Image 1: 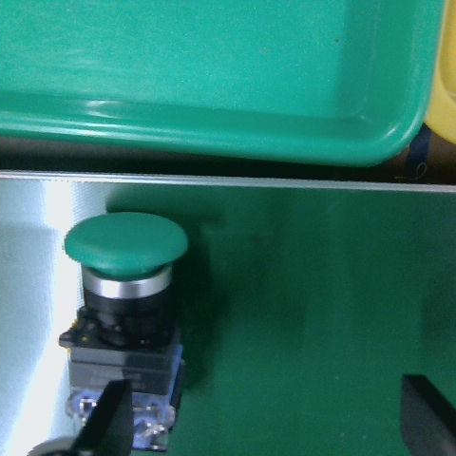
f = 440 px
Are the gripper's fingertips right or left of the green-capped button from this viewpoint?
right

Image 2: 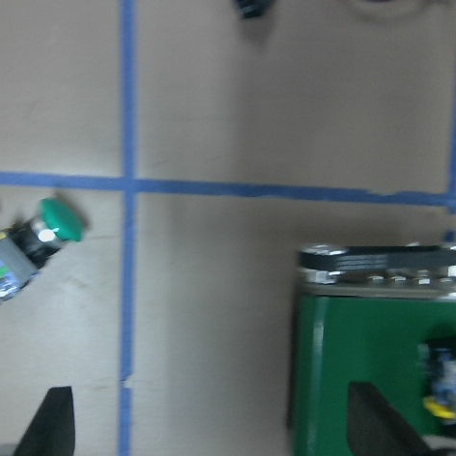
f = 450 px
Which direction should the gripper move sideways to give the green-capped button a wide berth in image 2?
right

